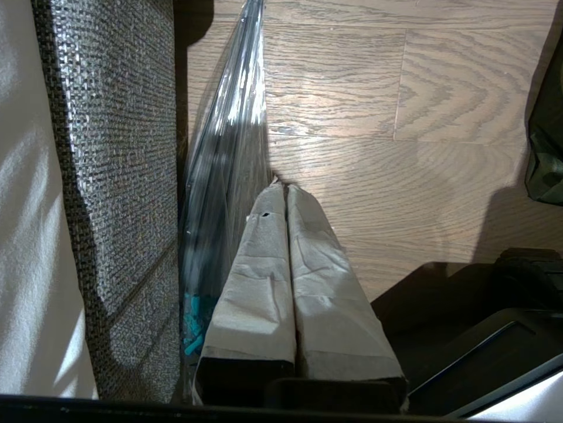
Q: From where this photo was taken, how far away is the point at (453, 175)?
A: approximately 521 millimeters
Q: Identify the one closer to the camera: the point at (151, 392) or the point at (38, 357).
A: the point at (38, 357)
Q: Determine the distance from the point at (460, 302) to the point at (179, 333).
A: approximately 398 millimeters
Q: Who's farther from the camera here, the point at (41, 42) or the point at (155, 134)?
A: the point at (155, 134)
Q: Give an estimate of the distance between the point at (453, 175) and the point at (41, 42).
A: approximately 490 millimeters
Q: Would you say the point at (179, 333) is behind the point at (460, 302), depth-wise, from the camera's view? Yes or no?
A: no
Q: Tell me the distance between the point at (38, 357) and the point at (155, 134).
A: approximately 199 millimeters
